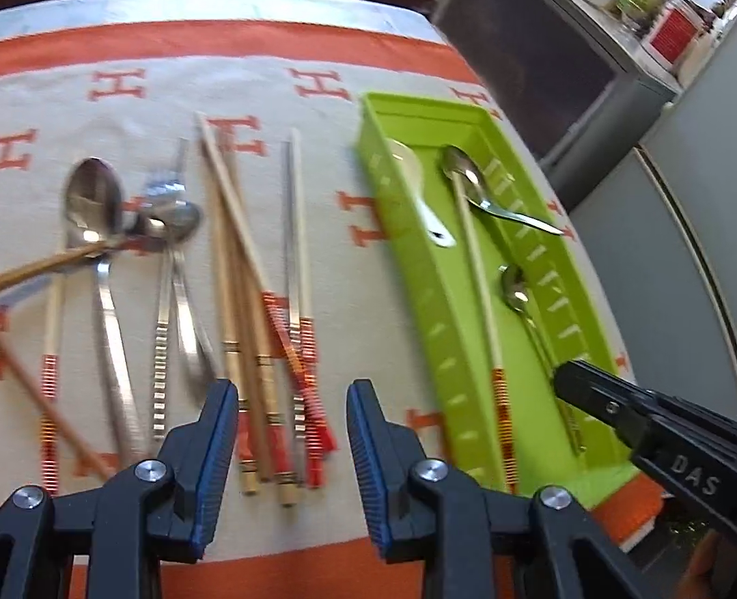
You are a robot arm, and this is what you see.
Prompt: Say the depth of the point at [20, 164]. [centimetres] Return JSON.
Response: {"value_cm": 20.6}

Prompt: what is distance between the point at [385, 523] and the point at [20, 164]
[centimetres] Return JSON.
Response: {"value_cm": 30.9}

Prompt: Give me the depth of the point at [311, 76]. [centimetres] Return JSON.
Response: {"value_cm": 33.5}

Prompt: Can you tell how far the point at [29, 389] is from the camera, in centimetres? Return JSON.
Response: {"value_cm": 16.0}

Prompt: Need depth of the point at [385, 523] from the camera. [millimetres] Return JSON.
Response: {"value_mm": 70}

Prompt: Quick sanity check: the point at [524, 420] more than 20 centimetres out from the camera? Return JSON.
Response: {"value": true}

